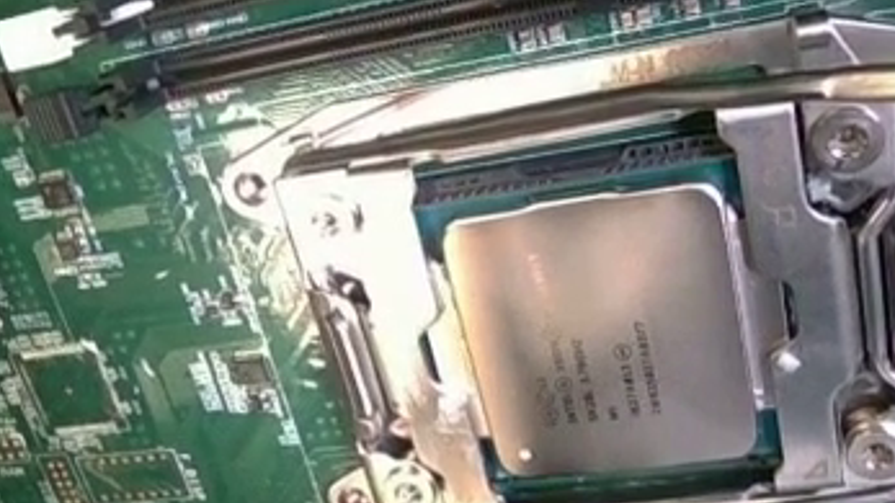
Which has the lower depth value, the cpu or the green motherboard?
(a) the green motherboard (b) the cpu
(b) the cpu

The green motherboard located at (122, 377) from the cpu located at (615, 334), distance?
(a) 2.0 in (b) 3.3 in
(b) 3.3 in

Before I do anything, I need to know how wide the cpu is.
(a) 4.4 in (b) 3.1 in (c) 1.6 in (d) 2.2 in
(c) 1.6 in

How far back from the lens is the metal-framed socket?
(a) 2.7 in (b) 10.0 in (c) 5.1 in (d) 1.4 in
(c) 5.1 in

